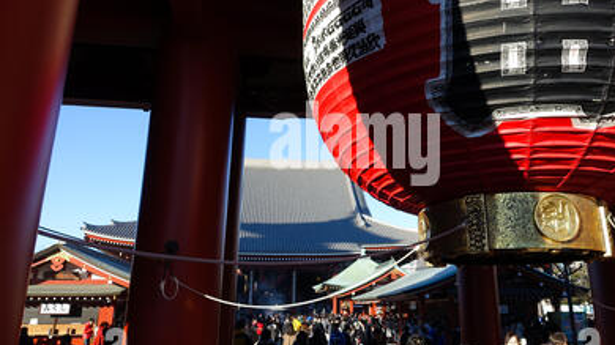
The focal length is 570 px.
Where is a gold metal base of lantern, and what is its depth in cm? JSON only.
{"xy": [516, 229], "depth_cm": 368.3}
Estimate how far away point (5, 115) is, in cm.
326.3
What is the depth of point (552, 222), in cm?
370.2
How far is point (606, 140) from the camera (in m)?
3.644
